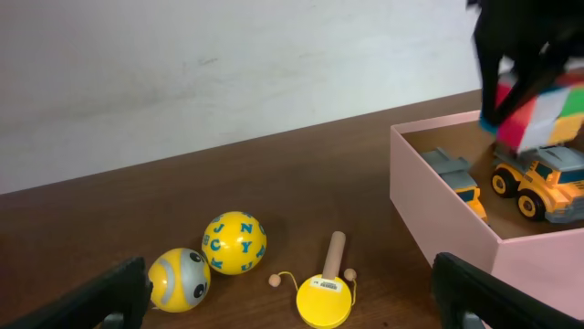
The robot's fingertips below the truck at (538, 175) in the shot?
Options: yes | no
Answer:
yes
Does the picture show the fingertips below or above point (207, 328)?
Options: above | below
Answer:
above
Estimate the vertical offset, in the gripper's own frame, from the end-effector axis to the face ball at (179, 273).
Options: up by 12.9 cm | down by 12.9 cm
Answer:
down by 12.9 cm
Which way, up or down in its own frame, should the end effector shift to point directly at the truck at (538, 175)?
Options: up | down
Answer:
down
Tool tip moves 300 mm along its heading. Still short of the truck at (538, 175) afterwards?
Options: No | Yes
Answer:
No
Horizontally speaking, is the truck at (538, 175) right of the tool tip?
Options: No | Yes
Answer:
Yes
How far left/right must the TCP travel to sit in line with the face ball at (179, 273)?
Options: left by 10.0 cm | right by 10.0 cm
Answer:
left by 10.0 cm
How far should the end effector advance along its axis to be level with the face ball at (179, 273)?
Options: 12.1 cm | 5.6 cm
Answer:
12.1 cm
